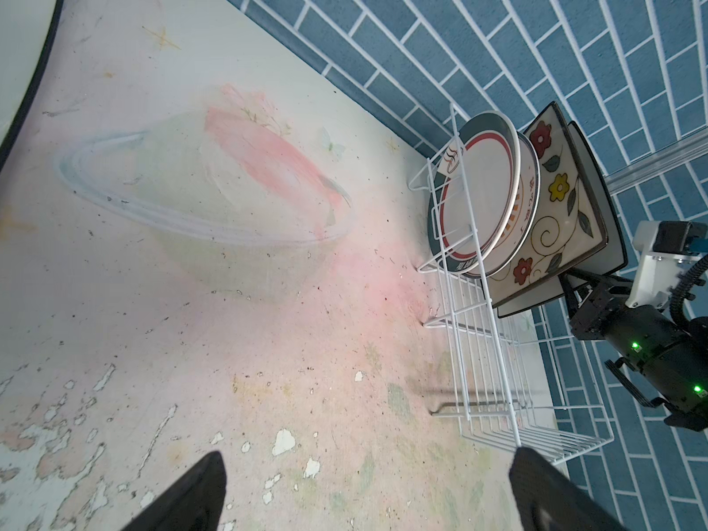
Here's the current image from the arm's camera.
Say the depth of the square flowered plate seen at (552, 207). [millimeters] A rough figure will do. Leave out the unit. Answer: 376
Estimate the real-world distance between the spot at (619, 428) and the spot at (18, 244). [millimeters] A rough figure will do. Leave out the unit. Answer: 887
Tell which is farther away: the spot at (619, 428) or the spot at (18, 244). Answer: spot at (619, 428)
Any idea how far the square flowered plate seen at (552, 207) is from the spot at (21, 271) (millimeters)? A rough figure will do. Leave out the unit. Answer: 500
